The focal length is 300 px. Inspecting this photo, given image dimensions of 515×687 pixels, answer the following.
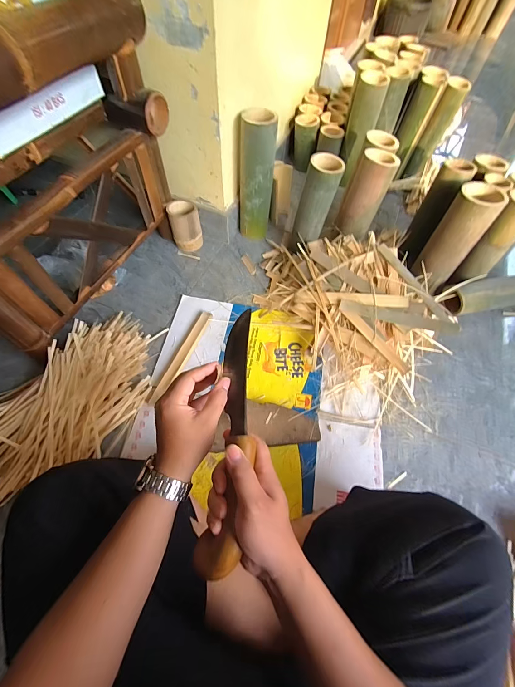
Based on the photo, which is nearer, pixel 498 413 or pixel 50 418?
pixel 50 418

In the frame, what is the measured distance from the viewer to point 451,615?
13.41 inches

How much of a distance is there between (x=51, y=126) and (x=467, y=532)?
3.094 feet

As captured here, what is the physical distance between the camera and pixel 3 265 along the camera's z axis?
504 millimetres

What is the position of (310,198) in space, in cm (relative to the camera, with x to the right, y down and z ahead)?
(13.8, -37.6, 76.7)

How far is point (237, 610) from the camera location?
408 millimetres

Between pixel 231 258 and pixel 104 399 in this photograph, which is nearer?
pixel 104 399

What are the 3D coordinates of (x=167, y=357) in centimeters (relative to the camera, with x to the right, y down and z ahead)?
(-22.2, 3.5, 73.7)

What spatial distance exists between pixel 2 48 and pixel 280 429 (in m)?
0.73

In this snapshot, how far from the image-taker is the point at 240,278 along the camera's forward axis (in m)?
0.89

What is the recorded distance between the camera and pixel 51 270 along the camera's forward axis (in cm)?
82.1

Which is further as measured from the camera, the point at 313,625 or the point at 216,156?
the point at 216,156

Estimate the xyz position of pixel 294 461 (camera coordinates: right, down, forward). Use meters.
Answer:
(0.078, 0.249, 0.626)

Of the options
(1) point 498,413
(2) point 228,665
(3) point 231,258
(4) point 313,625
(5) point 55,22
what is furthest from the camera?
(3) point 231,258

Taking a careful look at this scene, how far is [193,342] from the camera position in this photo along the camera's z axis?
750 millimetres

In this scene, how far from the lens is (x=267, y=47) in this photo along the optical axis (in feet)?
2.66

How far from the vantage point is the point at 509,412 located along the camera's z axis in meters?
0.71

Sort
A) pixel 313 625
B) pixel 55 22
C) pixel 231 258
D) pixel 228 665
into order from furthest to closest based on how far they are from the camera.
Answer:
pixel 231 258 > pixel 55 22 > pixel 228 665 > pixel 313 625

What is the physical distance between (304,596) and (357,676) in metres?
0.07

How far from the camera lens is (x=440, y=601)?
348mm

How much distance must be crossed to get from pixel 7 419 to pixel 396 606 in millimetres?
724

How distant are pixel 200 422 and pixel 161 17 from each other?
75.3 centimetres

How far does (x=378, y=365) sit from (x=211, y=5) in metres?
0.78
